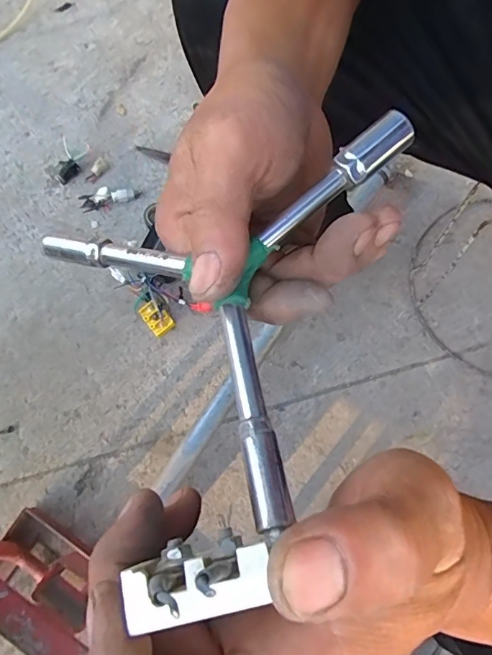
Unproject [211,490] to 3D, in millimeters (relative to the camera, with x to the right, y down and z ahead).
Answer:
(-50, 234, 676)

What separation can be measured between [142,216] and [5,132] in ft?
1.05

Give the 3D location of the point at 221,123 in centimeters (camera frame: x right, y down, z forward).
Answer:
(-0.9, -7.6, 17.4)

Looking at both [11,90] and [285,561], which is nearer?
[285,561]

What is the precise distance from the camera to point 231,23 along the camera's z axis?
0.22 meters

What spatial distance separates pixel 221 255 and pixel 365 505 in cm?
9.6

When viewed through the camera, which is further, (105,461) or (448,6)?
(105,461)

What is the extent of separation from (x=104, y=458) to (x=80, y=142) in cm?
57.3

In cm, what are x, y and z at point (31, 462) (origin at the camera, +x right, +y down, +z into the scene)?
(-31.5, 19.8, 68.8)

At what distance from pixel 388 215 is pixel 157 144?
0.76m

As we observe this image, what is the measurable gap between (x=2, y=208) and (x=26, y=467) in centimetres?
45.1

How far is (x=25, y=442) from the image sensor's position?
69.6 cm

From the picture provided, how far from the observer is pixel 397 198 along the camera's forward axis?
81.8 cm

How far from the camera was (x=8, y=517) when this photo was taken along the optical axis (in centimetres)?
66.8

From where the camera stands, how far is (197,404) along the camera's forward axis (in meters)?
0.71

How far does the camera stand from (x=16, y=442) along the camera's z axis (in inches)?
27.34

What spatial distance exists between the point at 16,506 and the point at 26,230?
1.475 ft

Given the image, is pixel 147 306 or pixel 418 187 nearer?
pixel 147 306

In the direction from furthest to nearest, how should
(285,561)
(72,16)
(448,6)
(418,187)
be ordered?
(72,16), (418,187), (448,6), (285,561)

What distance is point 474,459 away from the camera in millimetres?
684

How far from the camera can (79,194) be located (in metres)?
0.82

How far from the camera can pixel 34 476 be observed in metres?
0.68

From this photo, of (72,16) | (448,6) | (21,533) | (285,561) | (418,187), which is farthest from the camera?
(72,16)
